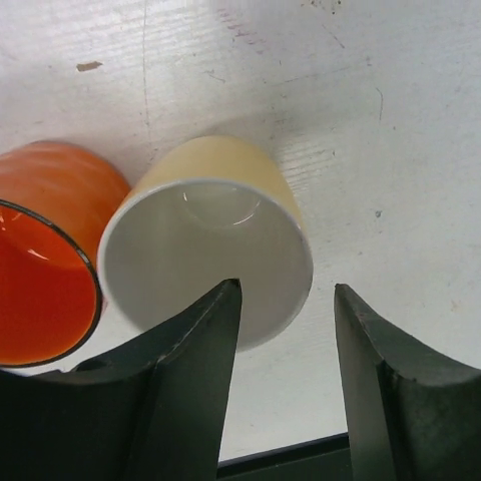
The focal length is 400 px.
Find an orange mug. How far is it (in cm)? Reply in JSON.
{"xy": [50, 194], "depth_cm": 16.3}
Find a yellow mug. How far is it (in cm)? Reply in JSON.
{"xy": [212, 215], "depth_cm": 24.7}
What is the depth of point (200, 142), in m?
0.195
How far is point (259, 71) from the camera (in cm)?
21.0
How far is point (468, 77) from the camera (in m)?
0.223
